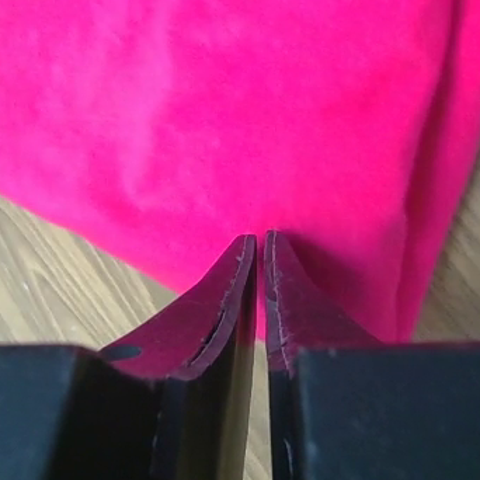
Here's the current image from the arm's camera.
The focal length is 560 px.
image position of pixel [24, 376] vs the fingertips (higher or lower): lower
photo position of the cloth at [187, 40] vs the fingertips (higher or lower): higher
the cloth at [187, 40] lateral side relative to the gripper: left
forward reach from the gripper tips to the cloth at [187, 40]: 2.0in
